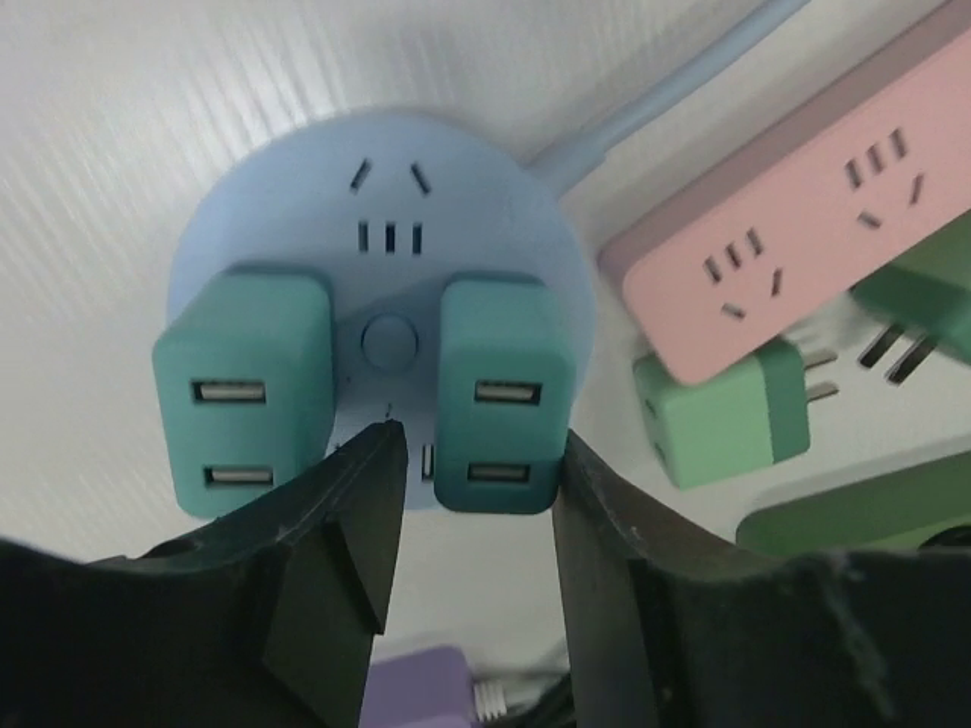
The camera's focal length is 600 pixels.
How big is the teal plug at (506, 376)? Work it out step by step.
True span ≈ 4.9 cm
Edge pixels: (501, 511), (510, 282)
Span in pixels = sqrt((510 - 501)^2 + (511 - 282)^2) = 229 px
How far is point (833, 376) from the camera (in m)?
0.208
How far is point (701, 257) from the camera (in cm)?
15.4
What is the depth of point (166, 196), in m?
0.157
